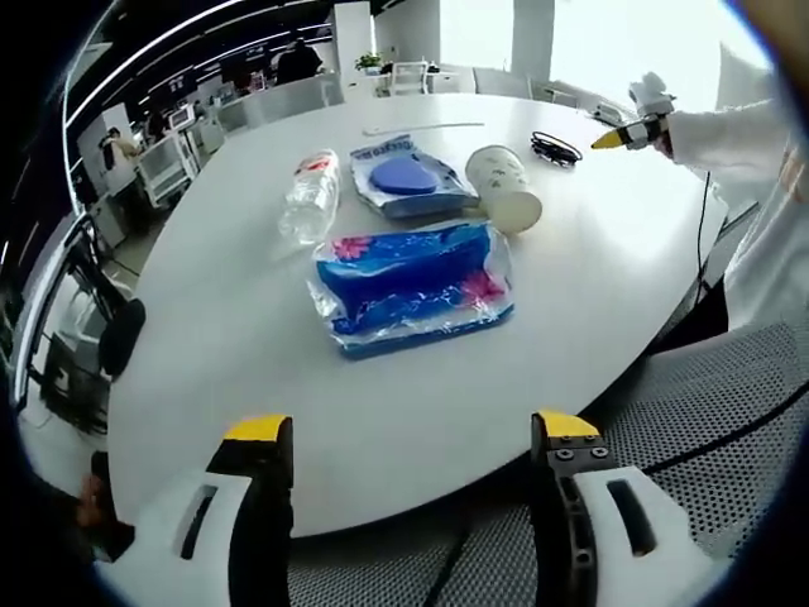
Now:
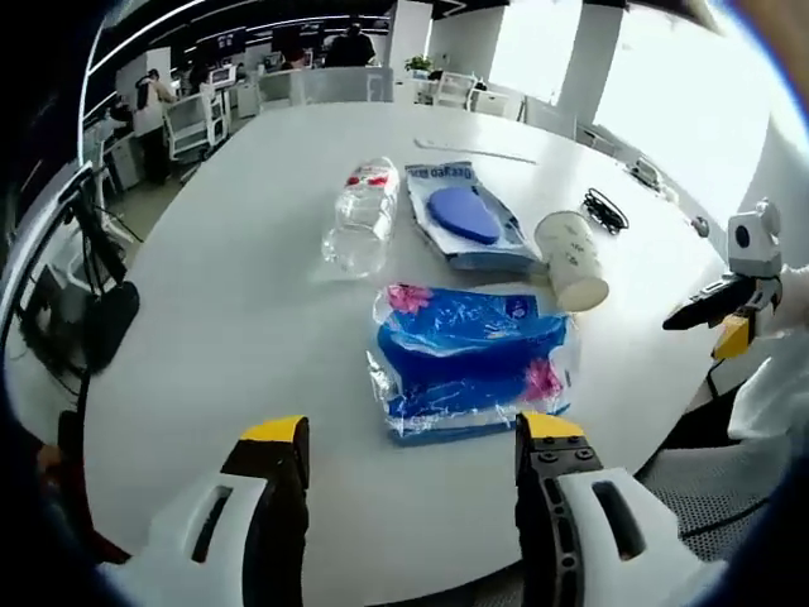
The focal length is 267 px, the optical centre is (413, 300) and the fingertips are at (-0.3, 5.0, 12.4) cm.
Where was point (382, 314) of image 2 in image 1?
[323, 257]
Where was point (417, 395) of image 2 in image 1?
[360, 316]
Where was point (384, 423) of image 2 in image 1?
[332, 339]
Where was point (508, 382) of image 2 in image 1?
[445, 293]
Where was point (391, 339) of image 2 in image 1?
[326, 269]
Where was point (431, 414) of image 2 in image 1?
[374, 328]
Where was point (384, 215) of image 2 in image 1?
[324, 190]
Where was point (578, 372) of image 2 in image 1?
[518, 277]
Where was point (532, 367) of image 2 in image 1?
[470, 279]
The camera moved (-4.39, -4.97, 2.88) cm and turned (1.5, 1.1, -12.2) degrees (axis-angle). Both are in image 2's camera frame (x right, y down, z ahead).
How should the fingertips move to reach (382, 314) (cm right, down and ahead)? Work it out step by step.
Same point in image 1: (323, 257)
Lens distortion: small
Without the rotation = (323, 257) rotated by (-1.5, -1.1, 12.2) degrees = (328, 245)
Disparity in y = 245 − 314 = -69 px
Pixels from centre = 245 − 300 = -55 px
Depth = (focal length × move down − pixels from centre × move ahead) ÷ disparity = (267 × (-4.97) − (-55) × 2.88) ÷ (-69) = (-1326.99 − (-158.4)) ÷ (-69) = -1168.59 ÷ (-69) = 16.9 cm
Right of the camera = (x − centre x) × depth ÷ focal length = (382 − 413) × 16.9 ÷ 267 = -2.0 cm
Down from the camera = (y − centre y) × depth ÷ focal length = (314 − 300) × 16.9 ÷ 267 = 0.9 cm
From the fingertips = (right, down, depth) − fingertips = (-2.0, 0.9, 16.9) − (-0.3, 5.0, 12.4) = (-1.7, -4.1, 4.5) cm
Between the fingers? no
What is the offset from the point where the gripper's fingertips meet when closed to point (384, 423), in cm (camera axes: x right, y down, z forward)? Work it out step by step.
Same point in image 1: (332, 339)
Lens distortion: too large to triangulate
Depth by eye ≈ 14.6 cm
Right of the camera ≈ -1.7 cm
Down from the camera ≈ 7.3 cm
From the fingertips = (right, down, depth) − fingertips = (-1.7, 7.3, 14.6) − (-0.3, 5.0, 12.4) = (-1.4, 2.3, 2.2) cm
Between the fingers? no
